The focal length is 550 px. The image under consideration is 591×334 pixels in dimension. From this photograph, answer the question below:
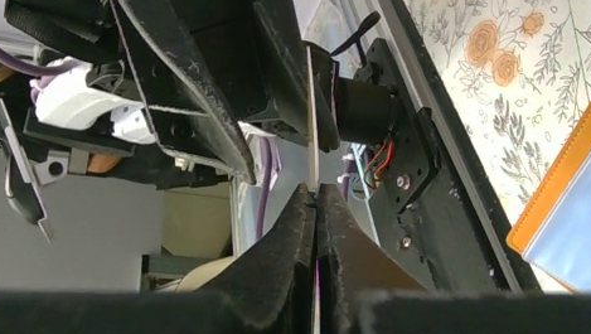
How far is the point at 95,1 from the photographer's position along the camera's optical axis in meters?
0.31

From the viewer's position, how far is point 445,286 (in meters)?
0.44

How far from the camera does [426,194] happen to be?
0.48 meters

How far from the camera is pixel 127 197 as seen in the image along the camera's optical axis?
259.2 centimetres

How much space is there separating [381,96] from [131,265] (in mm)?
2130

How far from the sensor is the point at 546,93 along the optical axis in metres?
0.37

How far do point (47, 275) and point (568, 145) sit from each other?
2.27m

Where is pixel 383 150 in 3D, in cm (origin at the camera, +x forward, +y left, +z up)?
(54.5, -8.9, 1.7)

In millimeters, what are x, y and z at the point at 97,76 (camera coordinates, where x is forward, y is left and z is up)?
(406, 146, 68)

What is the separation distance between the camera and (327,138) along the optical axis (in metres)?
0.22

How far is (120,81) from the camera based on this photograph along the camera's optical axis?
39.2cm

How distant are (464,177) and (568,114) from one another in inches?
4.42

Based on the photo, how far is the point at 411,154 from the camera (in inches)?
19.77

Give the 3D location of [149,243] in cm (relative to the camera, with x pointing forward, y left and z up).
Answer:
(254.5, 66.1, -34.4)

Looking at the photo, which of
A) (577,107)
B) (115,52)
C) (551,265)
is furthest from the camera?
(115,52)

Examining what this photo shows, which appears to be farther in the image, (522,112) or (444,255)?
(444,255)

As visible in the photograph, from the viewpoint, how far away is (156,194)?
2.69 metres

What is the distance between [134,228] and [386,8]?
215.0 cm

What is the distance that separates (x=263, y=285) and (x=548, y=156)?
33.0 cm

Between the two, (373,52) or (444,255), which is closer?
(444,255)

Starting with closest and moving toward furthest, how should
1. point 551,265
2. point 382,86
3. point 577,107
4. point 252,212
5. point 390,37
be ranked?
point 551,265 < point 577,107 < point 382,86 < point 390,37 < point 252,212

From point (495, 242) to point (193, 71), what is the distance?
277 millimetres

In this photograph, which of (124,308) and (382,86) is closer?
(124,308)
